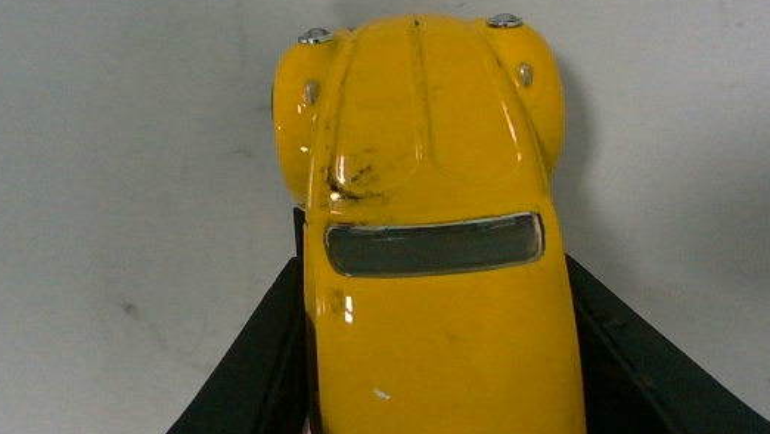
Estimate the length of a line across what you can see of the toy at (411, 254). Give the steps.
Physical size ≈ 3.5 cm
Opposite edges: (305, 262), (561, 245)
Size in the image = √((561 - 305)² + (262 - 245)²) = 257 px
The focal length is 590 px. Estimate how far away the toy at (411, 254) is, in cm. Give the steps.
Distance = focal length × physical size / size in the image = 590 × 3.5 / 257 = 8.0 cm
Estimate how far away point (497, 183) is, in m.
0.083
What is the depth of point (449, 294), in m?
0.075
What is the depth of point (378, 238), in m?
0.080
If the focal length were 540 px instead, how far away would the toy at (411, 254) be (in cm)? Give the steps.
Distance = focal length × physical size / size in the image = 540 × 3.5 / 257 = 7.4 cm
